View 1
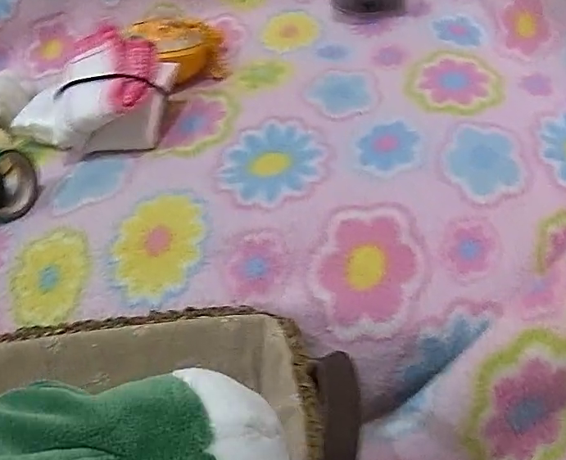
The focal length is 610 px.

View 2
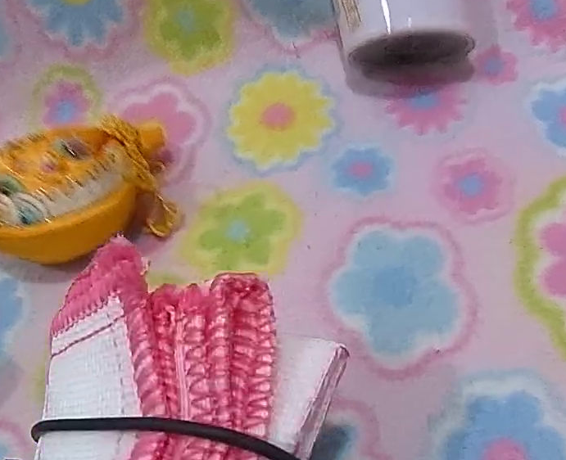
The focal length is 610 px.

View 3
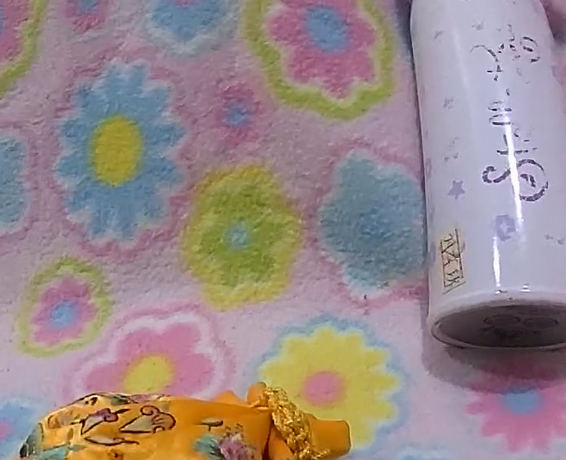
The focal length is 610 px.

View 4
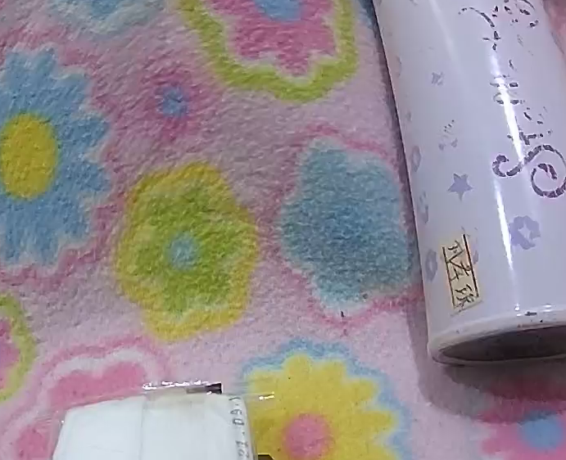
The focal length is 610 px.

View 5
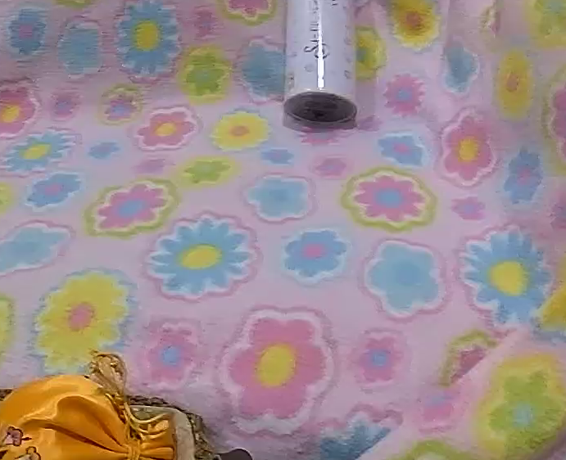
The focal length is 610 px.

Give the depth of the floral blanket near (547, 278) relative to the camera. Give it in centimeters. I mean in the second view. 20.2
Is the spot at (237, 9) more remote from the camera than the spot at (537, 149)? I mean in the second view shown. Yes.
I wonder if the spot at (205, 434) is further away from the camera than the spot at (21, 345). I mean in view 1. No.
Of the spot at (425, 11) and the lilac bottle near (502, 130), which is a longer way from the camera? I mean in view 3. spot at (425, 11)
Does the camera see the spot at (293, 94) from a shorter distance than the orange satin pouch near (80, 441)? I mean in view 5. No.
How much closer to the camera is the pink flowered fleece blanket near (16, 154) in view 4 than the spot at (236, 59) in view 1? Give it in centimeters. 27.9
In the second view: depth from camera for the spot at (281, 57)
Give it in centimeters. 31.6
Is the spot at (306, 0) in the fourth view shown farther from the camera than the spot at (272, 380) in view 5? No.
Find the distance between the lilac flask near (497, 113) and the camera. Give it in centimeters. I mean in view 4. 17.1
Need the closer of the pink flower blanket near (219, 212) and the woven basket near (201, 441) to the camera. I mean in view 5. woven basket
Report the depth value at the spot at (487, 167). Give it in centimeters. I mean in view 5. 43.7
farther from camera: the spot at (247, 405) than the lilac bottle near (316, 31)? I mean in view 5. No.
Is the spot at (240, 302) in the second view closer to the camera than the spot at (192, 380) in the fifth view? Yes.
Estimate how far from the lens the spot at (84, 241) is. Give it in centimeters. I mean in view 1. 33.7
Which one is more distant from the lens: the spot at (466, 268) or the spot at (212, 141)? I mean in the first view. spot at (212, 141)
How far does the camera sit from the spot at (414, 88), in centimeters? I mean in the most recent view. 52.7
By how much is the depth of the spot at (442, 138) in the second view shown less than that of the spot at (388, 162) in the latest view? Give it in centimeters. 21.5
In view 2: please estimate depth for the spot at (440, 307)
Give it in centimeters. 20.6
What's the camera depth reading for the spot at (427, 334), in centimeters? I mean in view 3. 22.8
